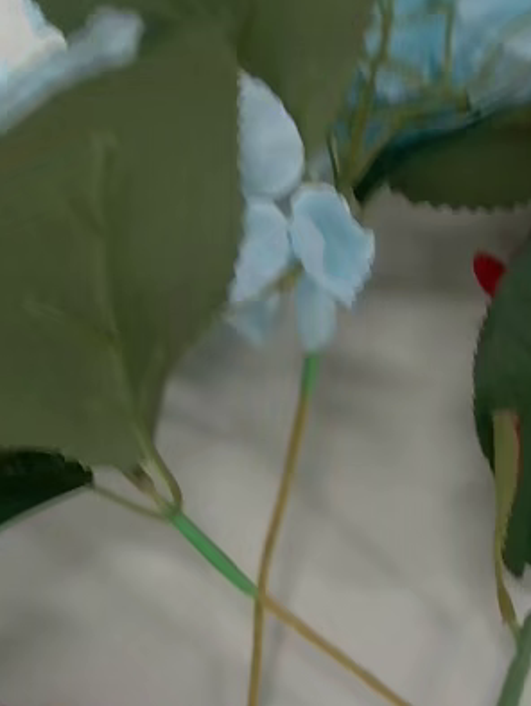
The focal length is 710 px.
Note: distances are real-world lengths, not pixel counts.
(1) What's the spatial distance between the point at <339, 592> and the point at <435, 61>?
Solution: Looks like 16.2 centimetres.
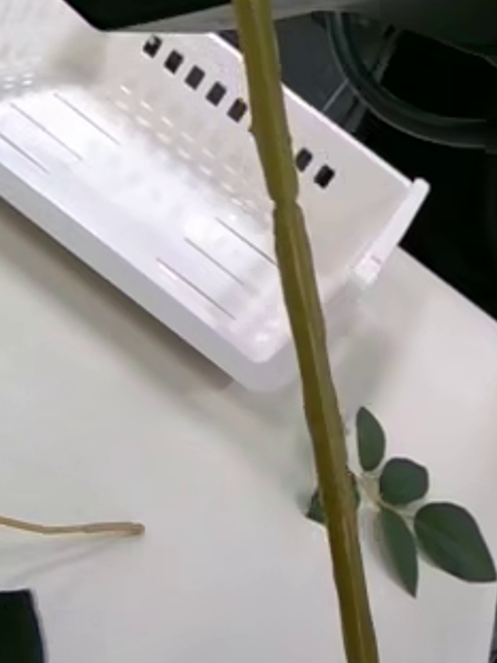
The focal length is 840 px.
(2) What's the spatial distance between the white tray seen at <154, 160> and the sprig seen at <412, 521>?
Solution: Looks like 37.2 centimetres.
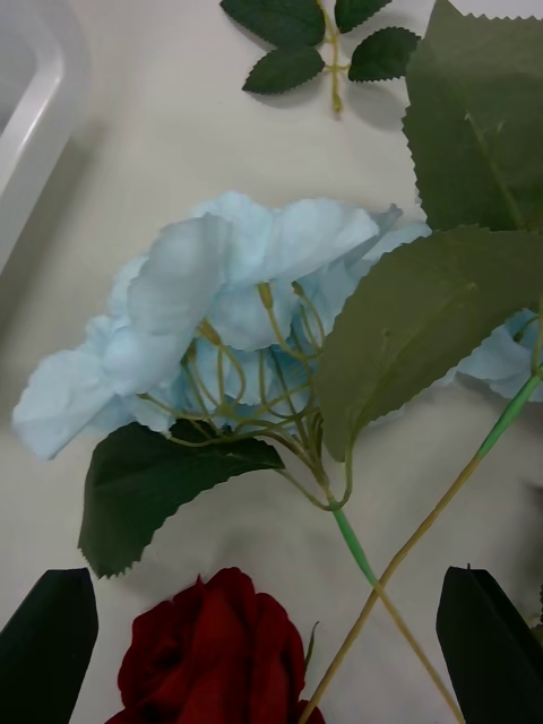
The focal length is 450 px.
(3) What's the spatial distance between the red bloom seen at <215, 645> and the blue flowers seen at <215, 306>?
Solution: Looks like 12.2 centimetres.
